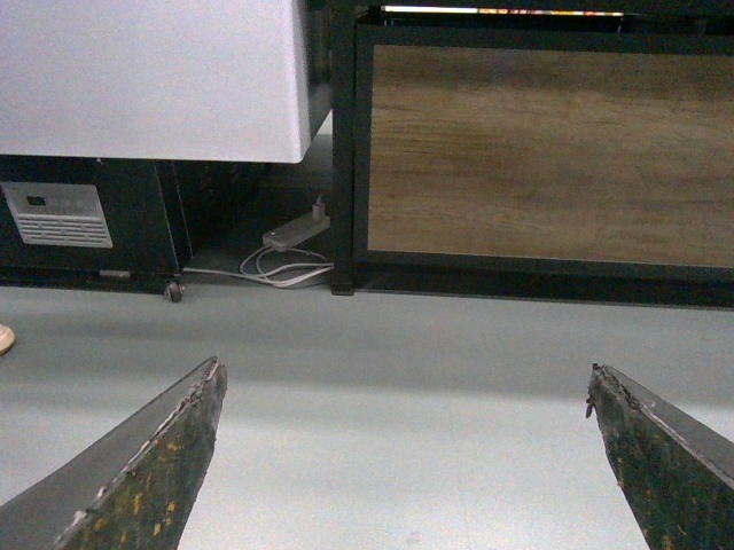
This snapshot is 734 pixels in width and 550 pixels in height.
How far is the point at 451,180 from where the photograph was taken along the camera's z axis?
92.4 centimetres

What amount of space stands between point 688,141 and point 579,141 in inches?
8.03

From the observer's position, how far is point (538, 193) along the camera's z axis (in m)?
0.93

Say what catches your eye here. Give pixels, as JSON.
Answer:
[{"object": "power strip", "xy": [296, 233]}]

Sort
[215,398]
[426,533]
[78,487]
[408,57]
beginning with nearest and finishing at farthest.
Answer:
[78,487] < [215,398] < [426,533] < [408,57]

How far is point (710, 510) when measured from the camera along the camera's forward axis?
69mm

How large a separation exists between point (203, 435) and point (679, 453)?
85 millimetres

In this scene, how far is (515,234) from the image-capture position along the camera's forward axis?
978 mm

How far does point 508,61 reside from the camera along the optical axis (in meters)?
0.81

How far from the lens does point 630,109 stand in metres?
0.83

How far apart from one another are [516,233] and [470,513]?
0.57 metres

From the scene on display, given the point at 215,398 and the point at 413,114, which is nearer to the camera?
the point at 215,398

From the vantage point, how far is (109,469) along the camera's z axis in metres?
0.07

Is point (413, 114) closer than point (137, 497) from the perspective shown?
No

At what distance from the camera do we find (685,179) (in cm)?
89.7

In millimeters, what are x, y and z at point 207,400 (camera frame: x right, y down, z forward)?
(-32, 24, 91)

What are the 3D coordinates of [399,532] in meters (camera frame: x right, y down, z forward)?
(0.045, 0.341, 0.614)

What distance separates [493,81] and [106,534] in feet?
2.95
